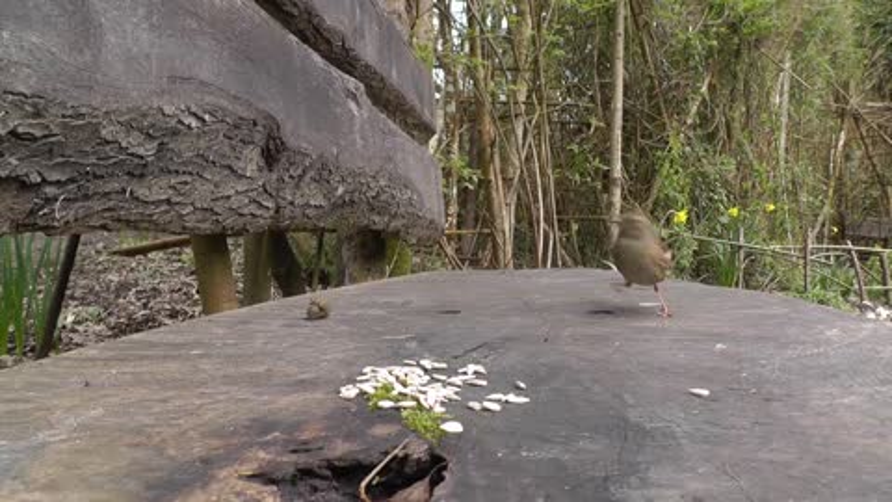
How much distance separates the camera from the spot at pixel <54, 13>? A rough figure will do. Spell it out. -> one hundred fourteen centimetres
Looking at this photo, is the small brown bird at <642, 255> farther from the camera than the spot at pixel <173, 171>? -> yes
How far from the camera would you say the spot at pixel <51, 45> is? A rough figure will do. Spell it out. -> one hundred fourteen centimetres
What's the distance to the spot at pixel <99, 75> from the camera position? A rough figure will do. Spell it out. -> one hundred nineteen centimetres
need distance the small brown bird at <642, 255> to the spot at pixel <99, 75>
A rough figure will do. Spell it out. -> sixty-eight centimetres
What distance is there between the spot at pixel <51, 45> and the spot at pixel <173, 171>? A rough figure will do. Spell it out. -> twenty-one centimetres
